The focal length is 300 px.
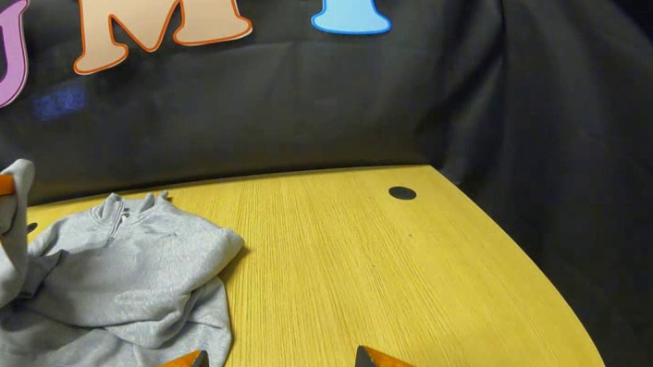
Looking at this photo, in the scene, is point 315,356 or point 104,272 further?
point 104,272

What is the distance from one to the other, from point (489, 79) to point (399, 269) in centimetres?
65.3

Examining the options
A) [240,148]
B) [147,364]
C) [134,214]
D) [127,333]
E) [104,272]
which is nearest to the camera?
[147,364]

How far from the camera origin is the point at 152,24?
1.469 ft

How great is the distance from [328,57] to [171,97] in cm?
33.6

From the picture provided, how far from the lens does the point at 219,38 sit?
51.1 cm

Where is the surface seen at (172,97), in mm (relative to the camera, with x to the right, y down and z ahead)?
(-306, -217, 538)

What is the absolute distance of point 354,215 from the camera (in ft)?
1.70

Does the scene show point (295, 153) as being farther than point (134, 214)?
Yes

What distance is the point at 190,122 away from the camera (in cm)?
57.1

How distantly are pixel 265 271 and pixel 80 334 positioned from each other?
27.0 centimetres

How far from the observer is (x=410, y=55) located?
2.003 ft

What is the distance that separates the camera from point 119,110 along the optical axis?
0.51m

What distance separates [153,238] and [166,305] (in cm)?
17.3

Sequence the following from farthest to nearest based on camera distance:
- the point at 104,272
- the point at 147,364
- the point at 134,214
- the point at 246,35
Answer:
the point at 246,35
the point at 134,214
the point at 104,272
the point at 147,364

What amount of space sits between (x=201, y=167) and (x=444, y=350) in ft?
1.98

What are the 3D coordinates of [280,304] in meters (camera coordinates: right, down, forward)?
(-0.052, 0.162, 0.322)

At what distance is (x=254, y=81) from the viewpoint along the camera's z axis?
568 millimetres

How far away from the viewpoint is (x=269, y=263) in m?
0.40

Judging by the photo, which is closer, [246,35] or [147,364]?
[147,364]

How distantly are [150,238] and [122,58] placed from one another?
0.43m

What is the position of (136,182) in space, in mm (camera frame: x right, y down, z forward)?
(-441, -19, 597)

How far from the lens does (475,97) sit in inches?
27.29
